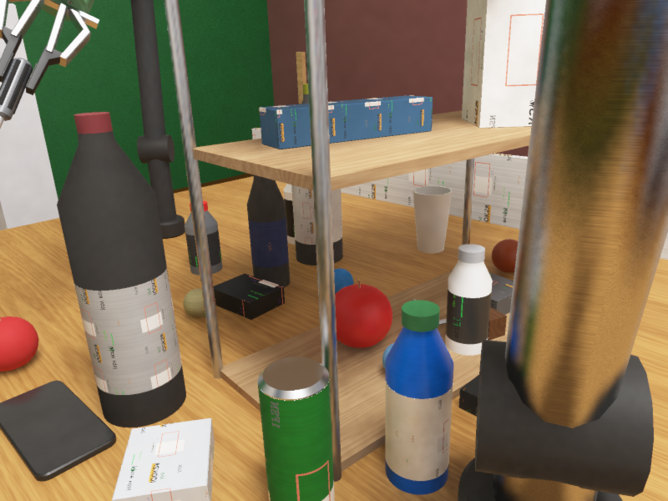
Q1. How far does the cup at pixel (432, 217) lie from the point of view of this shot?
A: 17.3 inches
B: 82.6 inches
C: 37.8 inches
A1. C

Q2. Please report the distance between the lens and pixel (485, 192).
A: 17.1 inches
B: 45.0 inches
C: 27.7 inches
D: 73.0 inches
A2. B

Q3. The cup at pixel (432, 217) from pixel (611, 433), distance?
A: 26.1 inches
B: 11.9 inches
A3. A

